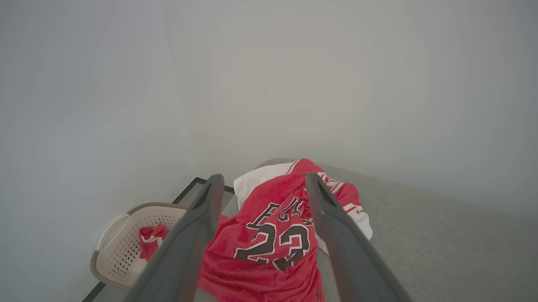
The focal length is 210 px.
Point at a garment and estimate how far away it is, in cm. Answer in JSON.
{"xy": [260, 258], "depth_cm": 26.0}
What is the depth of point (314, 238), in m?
0.289
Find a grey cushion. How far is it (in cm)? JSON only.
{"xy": [456, 248], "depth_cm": 32.1}
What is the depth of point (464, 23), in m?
0.360
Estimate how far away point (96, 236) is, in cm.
50.8
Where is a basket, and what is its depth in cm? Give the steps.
Location: (116, 253)
Opposite edges: (101, 281), (158, 202)
Apparent size = sqrt((158 - 101)^2 + (281 - 202)^2) = 97 px
Real size ≈ 24.3 cm
Distance from the camera = focal length * real size / apparent size = 210 * 24.3 / 97 = 52.6 cm
